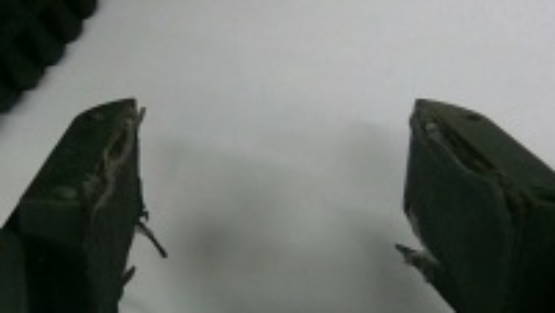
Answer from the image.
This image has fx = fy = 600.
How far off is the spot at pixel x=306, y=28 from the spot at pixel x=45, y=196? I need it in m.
approx. 0.094 m

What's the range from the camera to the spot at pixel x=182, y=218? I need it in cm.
approx. 12.4 cm

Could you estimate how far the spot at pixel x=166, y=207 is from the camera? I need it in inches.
approx. 5.0 in

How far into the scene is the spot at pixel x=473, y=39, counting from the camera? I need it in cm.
approx. 14.4 cm

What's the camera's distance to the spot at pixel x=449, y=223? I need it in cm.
approx. 8.4 cm

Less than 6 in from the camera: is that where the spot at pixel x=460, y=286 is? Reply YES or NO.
YES

